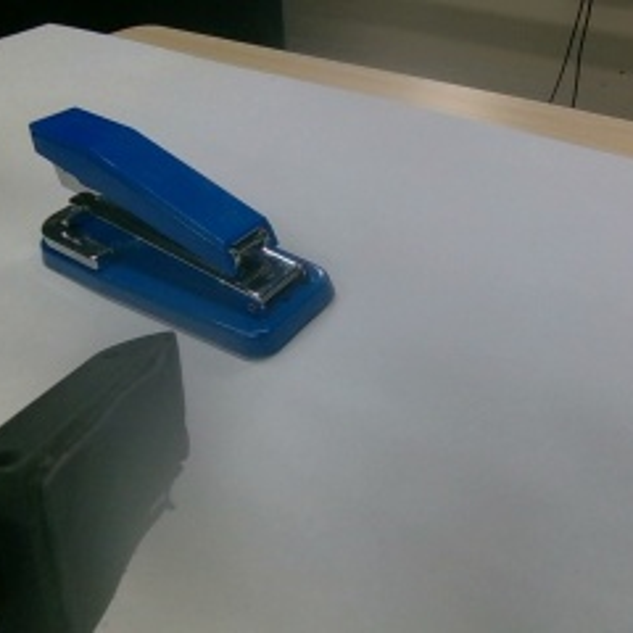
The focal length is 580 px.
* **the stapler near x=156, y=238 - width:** 6 centimetres
